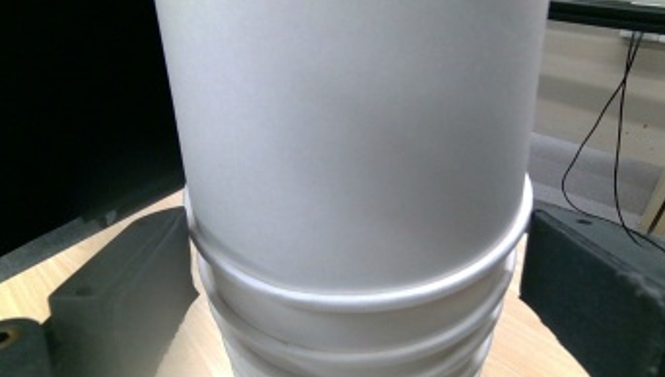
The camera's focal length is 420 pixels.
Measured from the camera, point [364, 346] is 7.7 cm away.
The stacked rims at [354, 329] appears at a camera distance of 7.4 cm.
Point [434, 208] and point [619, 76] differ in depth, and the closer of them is point [434, 208].
